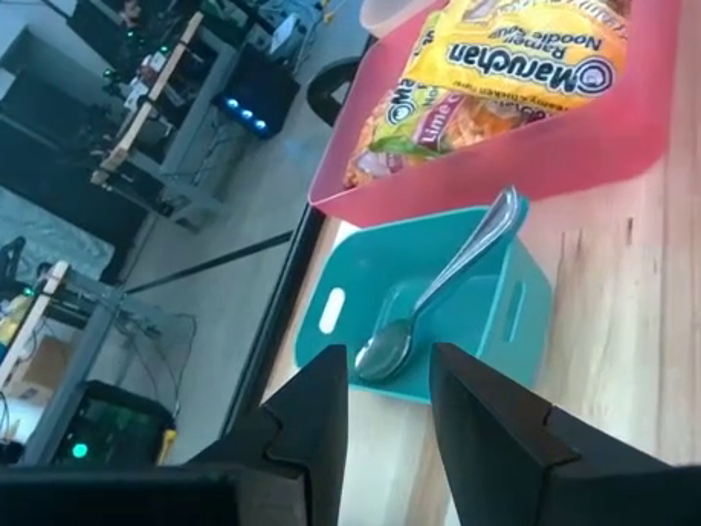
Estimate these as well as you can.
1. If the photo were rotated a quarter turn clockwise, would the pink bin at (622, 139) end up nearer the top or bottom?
bottom
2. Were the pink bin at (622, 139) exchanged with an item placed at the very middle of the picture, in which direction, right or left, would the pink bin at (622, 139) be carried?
left
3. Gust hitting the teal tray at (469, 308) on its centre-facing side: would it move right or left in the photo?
right
